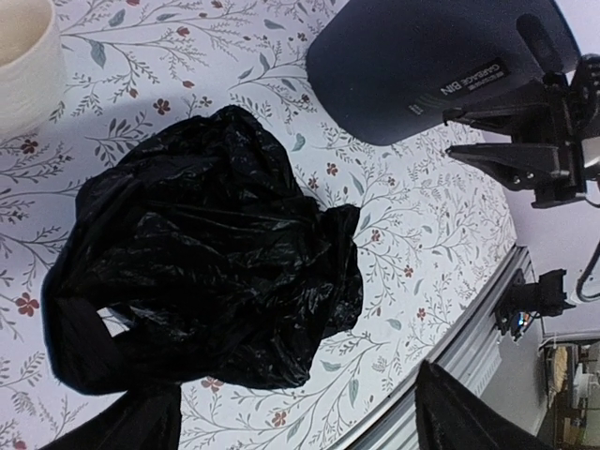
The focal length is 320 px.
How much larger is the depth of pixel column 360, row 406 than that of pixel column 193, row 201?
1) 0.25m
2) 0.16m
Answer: 2)
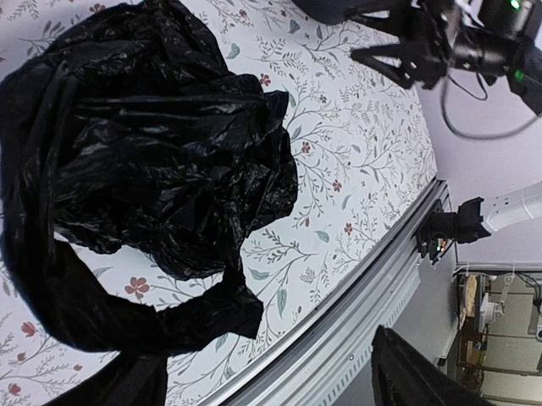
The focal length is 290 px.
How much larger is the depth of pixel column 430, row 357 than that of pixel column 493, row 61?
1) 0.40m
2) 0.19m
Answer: 1)
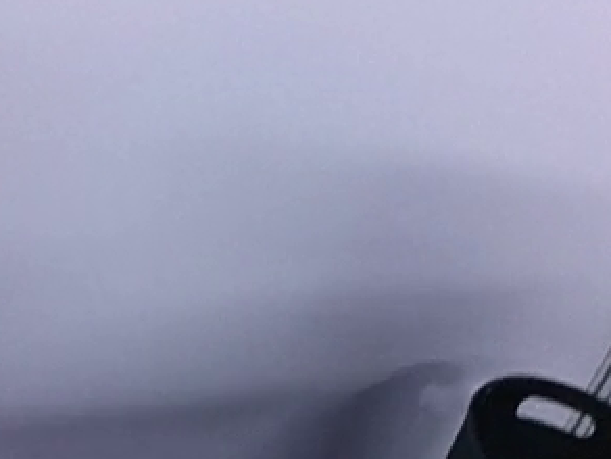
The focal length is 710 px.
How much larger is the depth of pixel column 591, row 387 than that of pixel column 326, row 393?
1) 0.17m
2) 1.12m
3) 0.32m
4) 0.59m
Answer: 3)
